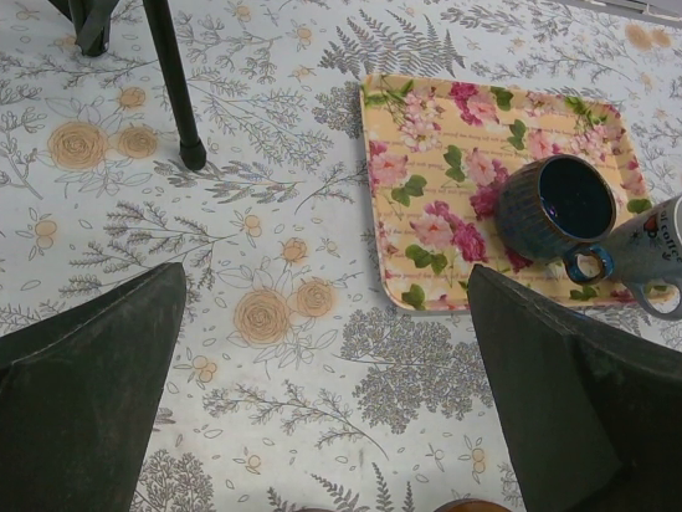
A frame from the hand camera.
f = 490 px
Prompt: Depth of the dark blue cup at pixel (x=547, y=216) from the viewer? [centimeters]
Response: 36.4 centimeters

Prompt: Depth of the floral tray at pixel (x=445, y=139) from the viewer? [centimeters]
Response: 44.5 centimeters

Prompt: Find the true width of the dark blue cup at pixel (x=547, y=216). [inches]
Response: 3.3 inches

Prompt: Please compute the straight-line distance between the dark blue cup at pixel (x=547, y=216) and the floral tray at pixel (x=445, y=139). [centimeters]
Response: 12.2 centimeters

